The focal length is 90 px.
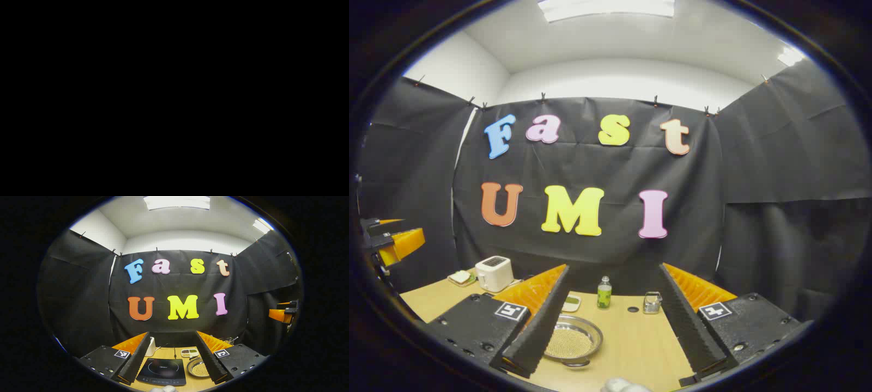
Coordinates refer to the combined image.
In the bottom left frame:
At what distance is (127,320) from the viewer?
872 millimetres

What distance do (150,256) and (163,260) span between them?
21.3 cm

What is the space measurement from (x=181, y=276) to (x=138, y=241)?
5.621 ft

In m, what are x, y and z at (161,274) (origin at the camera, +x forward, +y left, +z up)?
(1.002, 0.150, 0.287)

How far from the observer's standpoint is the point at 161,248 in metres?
1.110

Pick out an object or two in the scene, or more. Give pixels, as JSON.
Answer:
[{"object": "induction cooktop", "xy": [162, 371]}, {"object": "pot", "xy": [198, 367]}]

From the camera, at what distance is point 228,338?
0.779 m

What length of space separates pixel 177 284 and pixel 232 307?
30.88 inches

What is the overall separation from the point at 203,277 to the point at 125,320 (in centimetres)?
110.4

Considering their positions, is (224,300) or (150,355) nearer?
(150,355)

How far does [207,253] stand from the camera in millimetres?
1077

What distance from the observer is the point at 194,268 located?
40.50 inches

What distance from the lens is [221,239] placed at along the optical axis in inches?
60.08

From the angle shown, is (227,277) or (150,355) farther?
(227,277)

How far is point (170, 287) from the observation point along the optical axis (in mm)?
984

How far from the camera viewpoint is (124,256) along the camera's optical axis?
3.428 feet

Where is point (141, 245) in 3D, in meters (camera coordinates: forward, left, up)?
(1.598, 0.728, 1.309)

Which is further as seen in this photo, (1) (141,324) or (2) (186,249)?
(2) (186,249)
